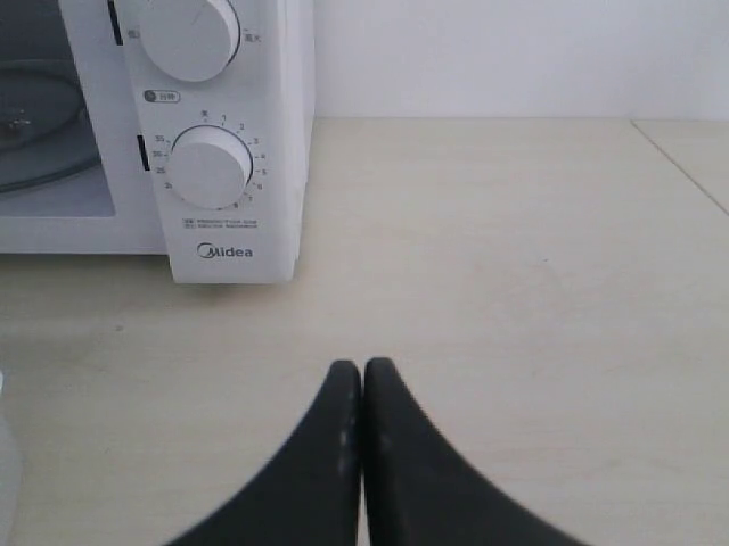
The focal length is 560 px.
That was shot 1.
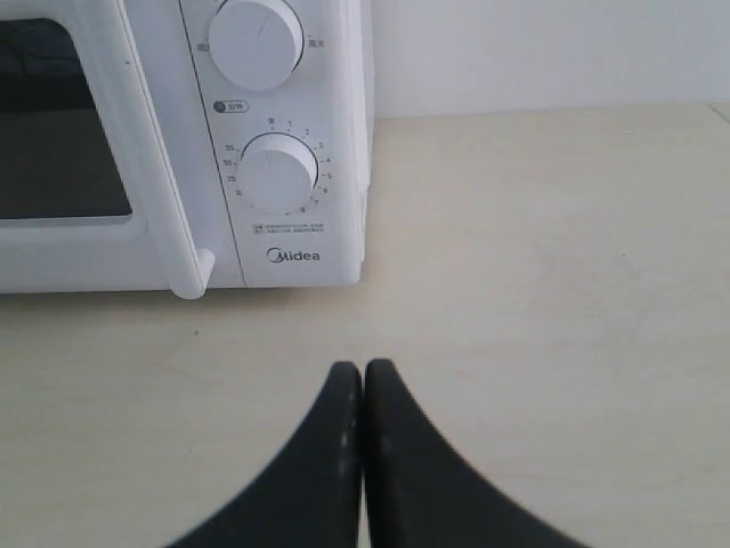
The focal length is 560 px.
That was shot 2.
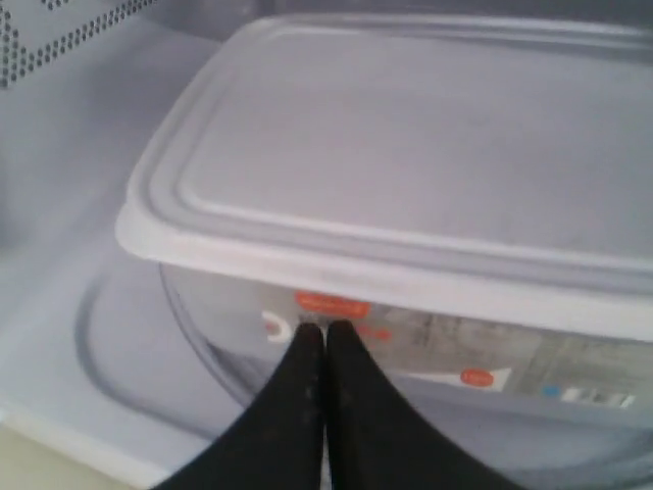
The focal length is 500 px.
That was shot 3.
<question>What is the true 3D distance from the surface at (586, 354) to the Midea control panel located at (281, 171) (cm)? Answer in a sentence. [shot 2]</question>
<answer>The surface at (586, 354) and the Midea control panel located at (281, 171) sit about 21.7 cm from each other.</answer>
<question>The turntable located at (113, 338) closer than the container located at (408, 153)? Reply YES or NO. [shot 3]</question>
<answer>NO</answer>
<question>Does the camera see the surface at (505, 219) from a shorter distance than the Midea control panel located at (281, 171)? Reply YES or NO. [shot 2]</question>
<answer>NO</answer>
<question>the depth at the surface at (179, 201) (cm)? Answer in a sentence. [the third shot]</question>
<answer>The picture puts the surface at (179, 201) at a depth of 12.8 cm.</answer>
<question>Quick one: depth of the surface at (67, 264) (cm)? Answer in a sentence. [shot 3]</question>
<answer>Measured from the camera, the surface at (67, 264) is 20.6 cm away.</answer>
